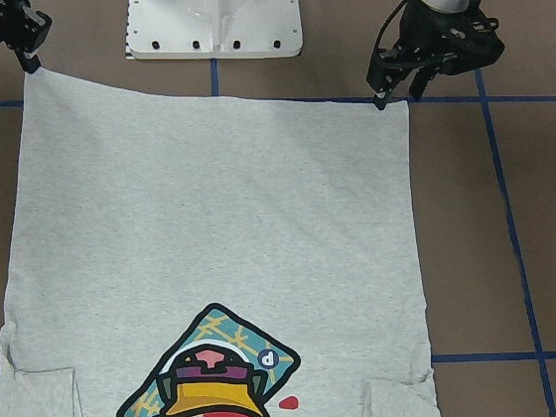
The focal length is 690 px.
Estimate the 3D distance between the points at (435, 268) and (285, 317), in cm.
21.1
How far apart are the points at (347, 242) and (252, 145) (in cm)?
19.9
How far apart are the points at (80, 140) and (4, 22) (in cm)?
16.8
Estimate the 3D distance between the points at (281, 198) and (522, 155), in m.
0.359
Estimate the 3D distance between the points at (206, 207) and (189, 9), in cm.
33.9
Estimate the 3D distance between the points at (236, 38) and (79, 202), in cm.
35.0
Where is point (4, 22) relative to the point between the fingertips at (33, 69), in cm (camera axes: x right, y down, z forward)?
-0.5, -3.2, -9.1
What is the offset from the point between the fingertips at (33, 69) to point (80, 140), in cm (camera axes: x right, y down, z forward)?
6.9, 9.9, -1.4
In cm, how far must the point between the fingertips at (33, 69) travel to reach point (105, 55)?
12.8
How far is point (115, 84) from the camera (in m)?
1.004
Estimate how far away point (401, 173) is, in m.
0.958
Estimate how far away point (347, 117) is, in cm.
98.9
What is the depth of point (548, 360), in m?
0.855
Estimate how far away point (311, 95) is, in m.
1.012
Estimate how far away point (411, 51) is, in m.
0.901
